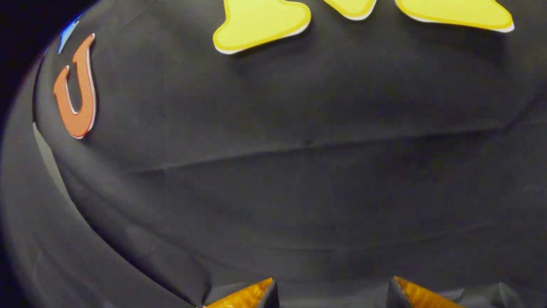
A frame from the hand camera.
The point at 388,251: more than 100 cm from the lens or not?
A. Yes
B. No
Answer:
B
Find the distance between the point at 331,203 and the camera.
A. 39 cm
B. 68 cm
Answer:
A
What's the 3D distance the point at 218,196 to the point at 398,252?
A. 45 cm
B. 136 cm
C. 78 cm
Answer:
A
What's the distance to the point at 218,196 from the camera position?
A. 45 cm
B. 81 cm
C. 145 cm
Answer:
A
